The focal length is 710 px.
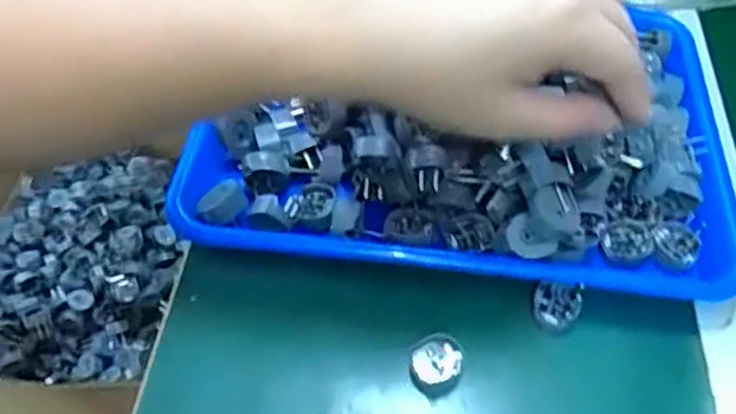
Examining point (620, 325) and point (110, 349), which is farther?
point (110, 349)

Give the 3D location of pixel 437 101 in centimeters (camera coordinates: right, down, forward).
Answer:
(3.1, -4.8, 32.2)

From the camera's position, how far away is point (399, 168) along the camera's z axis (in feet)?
1.35

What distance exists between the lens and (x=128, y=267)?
84.8 centimetres

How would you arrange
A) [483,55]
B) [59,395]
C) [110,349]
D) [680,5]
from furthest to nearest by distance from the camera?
[110,349] > [59,395] > [680,5] > [483,55]

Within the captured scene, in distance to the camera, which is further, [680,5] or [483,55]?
[680,5]

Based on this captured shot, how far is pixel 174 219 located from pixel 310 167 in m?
0.09

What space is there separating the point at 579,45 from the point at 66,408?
59.3cm

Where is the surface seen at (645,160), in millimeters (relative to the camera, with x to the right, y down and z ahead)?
(163, -28, 419)

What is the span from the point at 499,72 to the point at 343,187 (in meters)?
0.15

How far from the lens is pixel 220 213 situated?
0.41 m

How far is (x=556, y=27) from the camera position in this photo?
28.3 centimetres

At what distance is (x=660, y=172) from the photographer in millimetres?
422

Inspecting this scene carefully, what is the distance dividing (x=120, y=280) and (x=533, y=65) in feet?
2.21

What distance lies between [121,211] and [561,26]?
0.75 metres

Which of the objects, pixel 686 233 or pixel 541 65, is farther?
pixel 686 233

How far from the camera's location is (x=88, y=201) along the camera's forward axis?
3.024ft

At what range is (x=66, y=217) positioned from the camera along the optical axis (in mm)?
899

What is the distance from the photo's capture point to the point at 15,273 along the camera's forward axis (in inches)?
34.07

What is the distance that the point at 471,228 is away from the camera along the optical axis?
1.367ft

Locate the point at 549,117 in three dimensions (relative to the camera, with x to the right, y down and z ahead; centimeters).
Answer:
(8.3, -4.1, 32.5)

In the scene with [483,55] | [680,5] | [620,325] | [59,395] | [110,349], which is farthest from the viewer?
[110,349]

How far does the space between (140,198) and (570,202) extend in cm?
68.2
